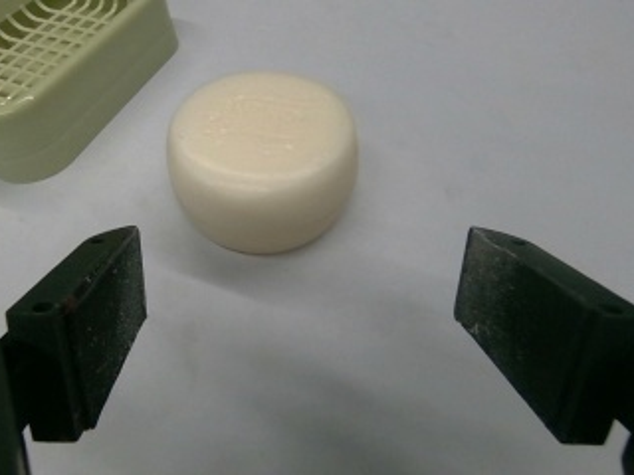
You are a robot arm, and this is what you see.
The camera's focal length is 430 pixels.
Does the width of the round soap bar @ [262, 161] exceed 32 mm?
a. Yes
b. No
a.
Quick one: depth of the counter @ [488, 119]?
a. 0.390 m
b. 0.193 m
b.
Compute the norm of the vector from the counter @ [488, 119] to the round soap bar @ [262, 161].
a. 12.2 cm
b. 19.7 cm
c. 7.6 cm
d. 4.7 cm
a.
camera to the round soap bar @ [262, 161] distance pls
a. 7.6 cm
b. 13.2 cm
b.
